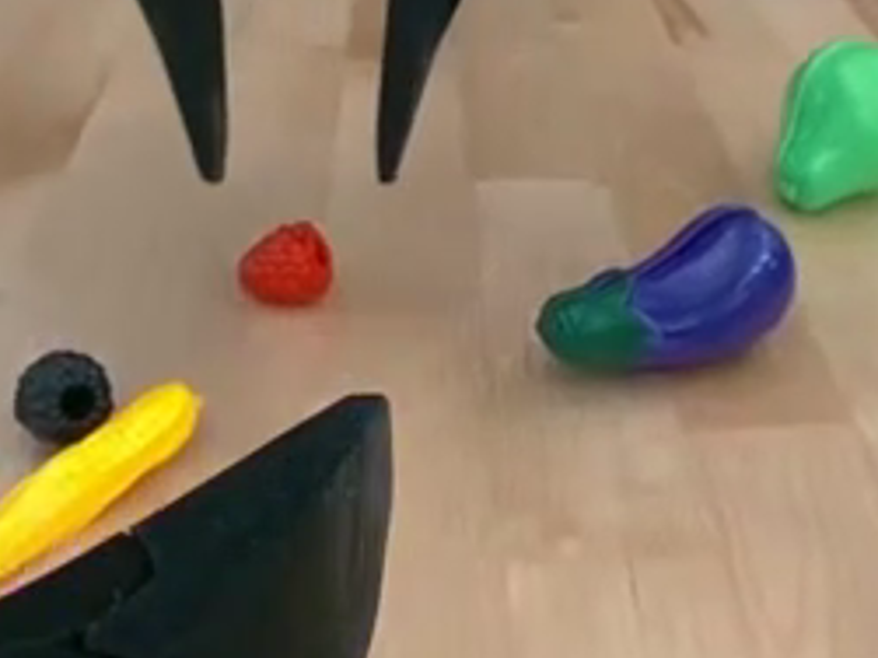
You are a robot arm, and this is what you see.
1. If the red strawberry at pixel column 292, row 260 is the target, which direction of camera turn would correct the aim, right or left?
Left
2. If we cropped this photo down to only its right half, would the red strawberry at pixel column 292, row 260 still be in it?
No
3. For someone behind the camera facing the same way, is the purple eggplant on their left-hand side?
No
